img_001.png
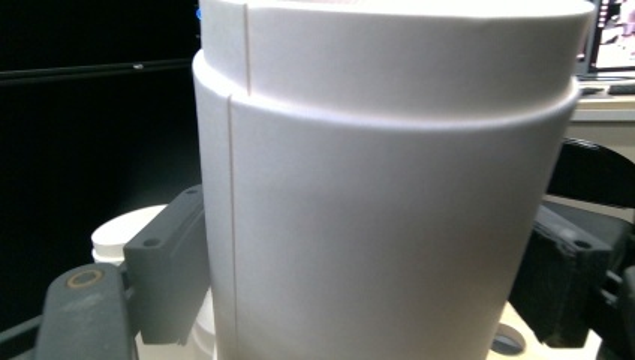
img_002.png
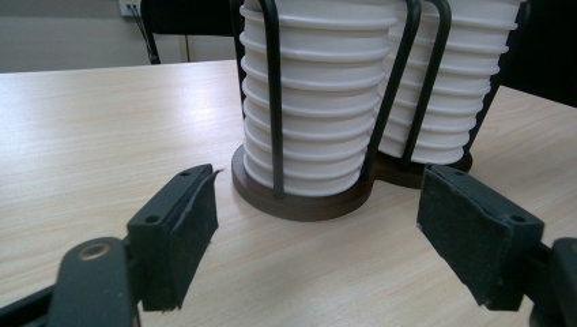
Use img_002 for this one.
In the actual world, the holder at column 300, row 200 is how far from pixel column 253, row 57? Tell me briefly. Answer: About 8.9 centimetres.
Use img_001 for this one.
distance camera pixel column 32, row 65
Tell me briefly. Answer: 102.2 centimetres or so.
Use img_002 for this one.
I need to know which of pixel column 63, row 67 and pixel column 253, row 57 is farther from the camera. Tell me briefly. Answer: Pixel column 63, row 67 is farther.
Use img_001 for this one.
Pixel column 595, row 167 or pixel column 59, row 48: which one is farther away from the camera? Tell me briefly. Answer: Pixel column 59, row 48 is more distant.
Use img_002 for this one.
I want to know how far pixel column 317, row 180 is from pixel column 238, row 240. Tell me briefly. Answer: Just about 5.9 centimetres.
